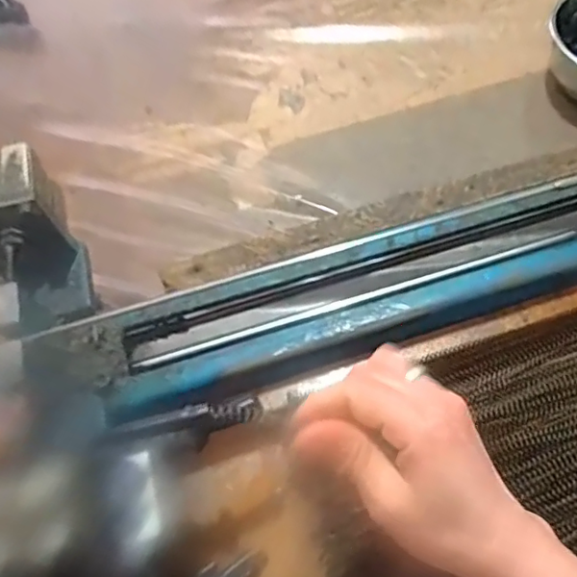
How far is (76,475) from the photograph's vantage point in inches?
13.72

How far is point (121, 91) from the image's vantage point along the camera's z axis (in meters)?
0.88

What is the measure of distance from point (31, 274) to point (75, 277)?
0.091 feet

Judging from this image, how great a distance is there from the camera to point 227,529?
396 millimetres

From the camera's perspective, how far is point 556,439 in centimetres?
40.4

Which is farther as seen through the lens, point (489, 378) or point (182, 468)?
point (489, 378)

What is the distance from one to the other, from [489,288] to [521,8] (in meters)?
0.49

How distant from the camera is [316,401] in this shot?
0.27 m

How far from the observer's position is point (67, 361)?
16.25 inches

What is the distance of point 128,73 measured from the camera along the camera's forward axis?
88.3 centimetres

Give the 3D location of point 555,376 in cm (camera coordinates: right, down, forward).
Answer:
(22.6, 7.6, 43.9)

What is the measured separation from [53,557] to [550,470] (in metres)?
0.33

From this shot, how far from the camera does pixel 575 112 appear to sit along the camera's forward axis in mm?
589

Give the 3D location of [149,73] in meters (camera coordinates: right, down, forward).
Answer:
(-0.183, -0.297, 0.892)

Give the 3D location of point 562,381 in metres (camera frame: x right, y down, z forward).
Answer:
(0.231, 0.079, 0.436)

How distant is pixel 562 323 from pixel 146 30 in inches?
27.86

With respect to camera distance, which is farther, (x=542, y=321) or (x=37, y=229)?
(x=542, y=321)

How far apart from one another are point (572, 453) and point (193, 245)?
1.350 feet

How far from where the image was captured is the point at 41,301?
422mm

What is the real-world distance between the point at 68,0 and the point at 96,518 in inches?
27.94
